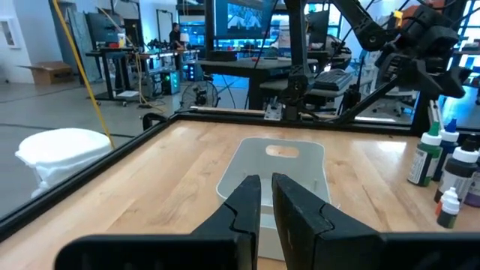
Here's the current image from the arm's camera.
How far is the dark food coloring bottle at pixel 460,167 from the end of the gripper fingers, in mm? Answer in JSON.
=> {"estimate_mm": 399}
